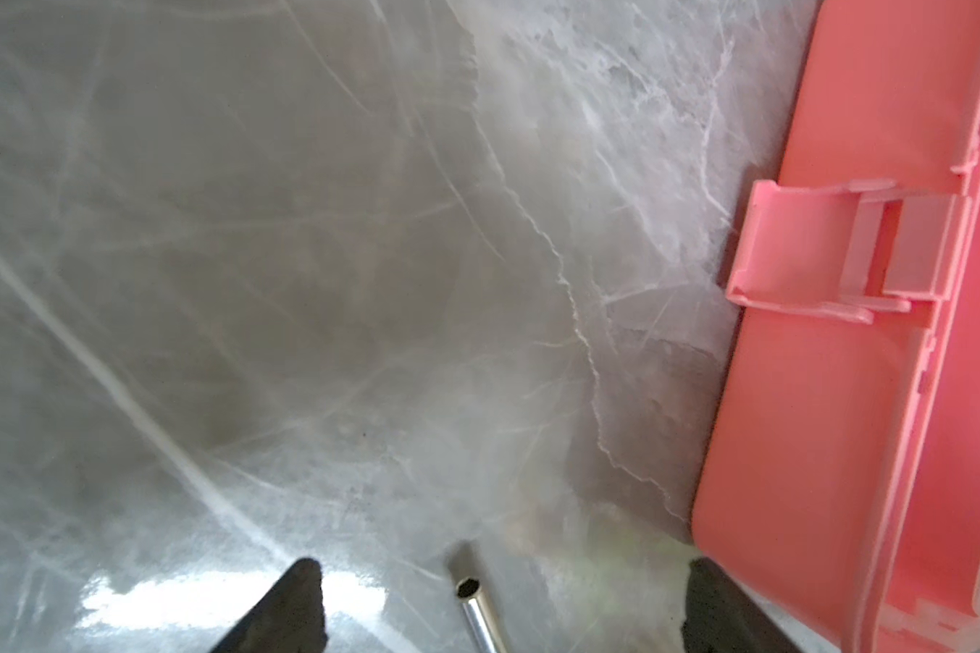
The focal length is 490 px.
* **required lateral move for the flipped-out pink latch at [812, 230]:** right
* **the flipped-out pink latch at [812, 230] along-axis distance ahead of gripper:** 4.7 in
